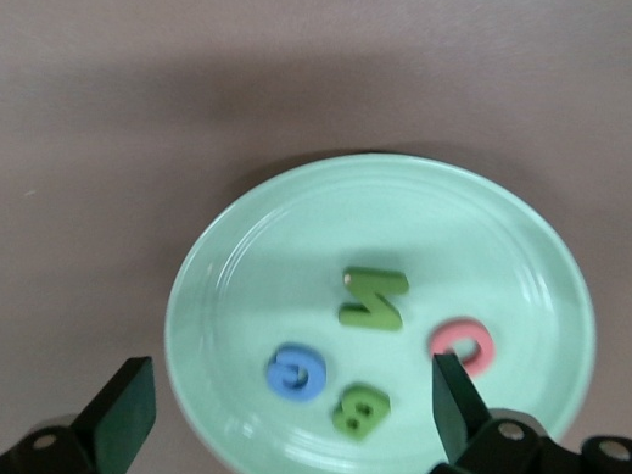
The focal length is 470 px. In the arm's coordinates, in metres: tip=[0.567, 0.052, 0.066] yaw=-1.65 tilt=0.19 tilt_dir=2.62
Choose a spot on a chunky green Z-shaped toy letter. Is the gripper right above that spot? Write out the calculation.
Chunky green Z-shaped toy letter: at (368, 285)
Going straight down, the gripper lands at: (312, 269)
Error right in the picture ≈ 0.028 m
Error up in the picture ≈ -0.006 m
Picture right, in the arm's axes = (cos(yaw), sin(yaw)) = (cos(-1.65), sin(-1.65)) = (-0.079, -0.997)
Picture up, in the arm's axes = (-sin(yaw), cos(yaw)) = (0.997, -0.079)
Move = error right * picture right + error up * picture up = 0.028 * (-0.079, -0.997) + (-0.006) * (0.997, -0.079) = (-0.008, -0.027) m
New position = tip + move = (0.567, 0.052) + (-0.008, -0.027) = (0.559, 0.025) m
Length of the move = sqrt((-0.008)^2 + (-0.027)^2) = 0.028 m
Lined up (within 0.02 m)? 0.028 >= 0.02, so no
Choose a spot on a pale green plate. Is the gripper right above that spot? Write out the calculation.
Pale green plate: at (257, 286)
Going straight down, the gripper lands at: (312, 269)
Error right in the picture ≈ -0.028 m
Error up in the picture ≈ -0.010 m
Picture right, in the arm's axes = (cos(yaw), sin(yaw)) = (cos(-1.65), sin(-1.65)) = (-0.079, -0.997)
Picture up, in the arm's axes = (-sin(yaw), cos(yaw)) = (0.997, -0.079)
Move = error right * picture right + error up * picture up = -0.028 * (-0.079, -0.997) + (-0.010) * (0.997, -0.079) = (-0.008, 0.029) m
New position = tip + move = (0.567, 0.052) + (-0.008, 0.029) = (0.559, 0.081) m
Length of the move = sqrt((-0.008)^2 + 0.029^2) = 0.030 m
Lined up (within 0.02 m)? 0.030 >= 0.02, so no
